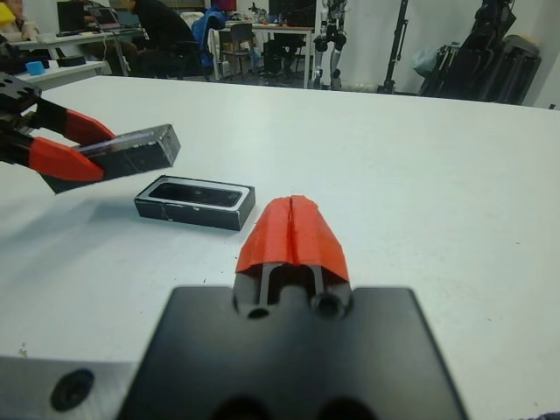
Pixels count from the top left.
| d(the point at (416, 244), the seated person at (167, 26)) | 267.9cm |
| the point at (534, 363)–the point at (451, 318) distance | 4.9cm |
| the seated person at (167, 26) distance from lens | 206.8cm |
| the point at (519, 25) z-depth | 224.5cm |
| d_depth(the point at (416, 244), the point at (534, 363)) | 7.7cm |
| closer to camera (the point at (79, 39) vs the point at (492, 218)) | the point at (492, 218) |
